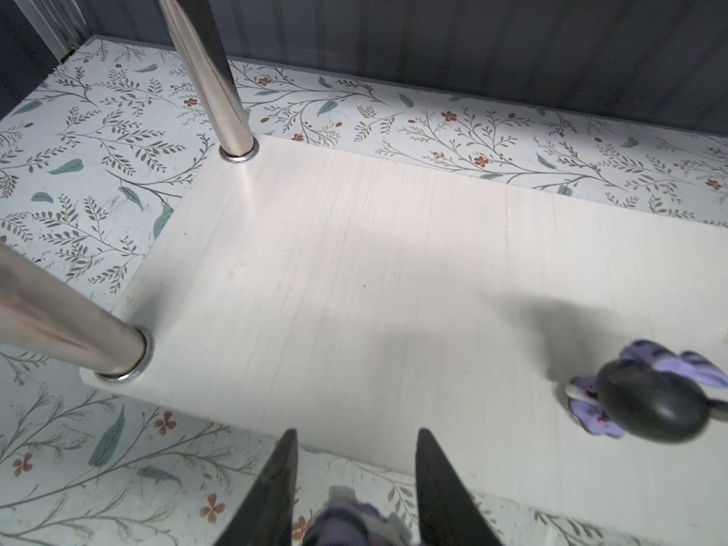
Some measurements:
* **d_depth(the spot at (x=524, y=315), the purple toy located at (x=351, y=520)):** 12 centimetres
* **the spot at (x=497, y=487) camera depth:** 15 centimetres
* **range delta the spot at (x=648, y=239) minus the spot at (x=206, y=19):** 5 centimetres
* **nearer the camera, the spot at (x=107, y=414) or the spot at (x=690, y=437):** The spot at (x=690, y=437)
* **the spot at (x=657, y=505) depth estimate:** 15 centimetres
